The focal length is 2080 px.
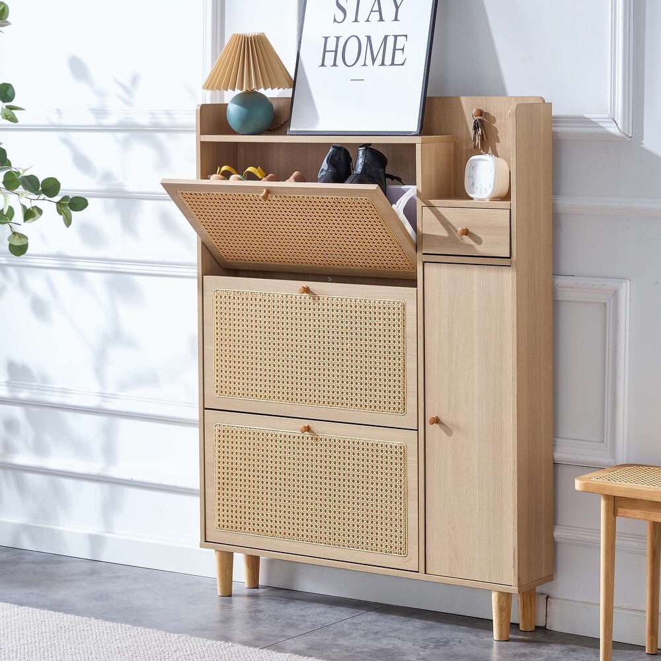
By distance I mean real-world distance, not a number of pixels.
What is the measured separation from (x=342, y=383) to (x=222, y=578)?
0.87 m

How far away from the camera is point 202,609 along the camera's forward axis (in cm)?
603

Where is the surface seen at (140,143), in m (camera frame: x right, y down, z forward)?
(-0.61, -0.60, 6.62)

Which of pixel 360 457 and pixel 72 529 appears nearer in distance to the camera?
pixel 360 457

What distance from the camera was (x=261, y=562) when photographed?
6.50 m

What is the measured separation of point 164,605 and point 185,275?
108cm

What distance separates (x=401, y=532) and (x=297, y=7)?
159 cm

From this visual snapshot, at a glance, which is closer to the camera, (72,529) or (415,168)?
(415,168)

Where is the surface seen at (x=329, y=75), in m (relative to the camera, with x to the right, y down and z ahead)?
(0.00, -0.71, 5.76)

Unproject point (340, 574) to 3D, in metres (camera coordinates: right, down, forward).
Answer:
(0.03, 0.74, 6.26)

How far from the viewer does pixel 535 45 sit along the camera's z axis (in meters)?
5.51

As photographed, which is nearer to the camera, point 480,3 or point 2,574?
point 480,3

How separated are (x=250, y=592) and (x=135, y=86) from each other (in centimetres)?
165

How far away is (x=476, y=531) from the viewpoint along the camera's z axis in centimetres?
544

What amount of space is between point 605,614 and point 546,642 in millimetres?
573

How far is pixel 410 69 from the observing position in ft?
18.2

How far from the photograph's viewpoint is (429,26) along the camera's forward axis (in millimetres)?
5534

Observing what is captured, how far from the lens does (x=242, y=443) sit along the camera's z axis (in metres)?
6.01

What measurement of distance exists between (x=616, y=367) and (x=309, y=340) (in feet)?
2.82

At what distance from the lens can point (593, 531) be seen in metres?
5.59

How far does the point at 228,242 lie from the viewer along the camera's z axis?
234 inches
